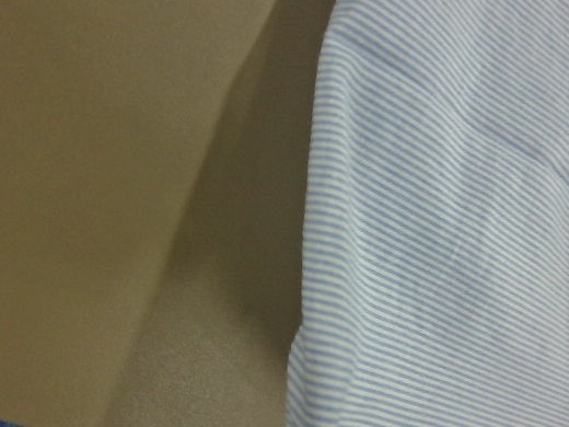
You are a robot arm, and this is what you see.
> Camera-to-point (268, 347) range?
about 0.190 m
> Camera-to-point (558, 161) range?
about 0.212 m
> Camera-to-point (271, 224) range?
about 0.182 m
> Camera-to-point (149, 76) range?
about 0.160 m
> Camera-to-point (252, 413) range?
about 0.192 m
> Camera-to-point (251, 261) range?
about 0.182 m
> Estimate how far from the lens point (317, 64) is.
about 0.178 m
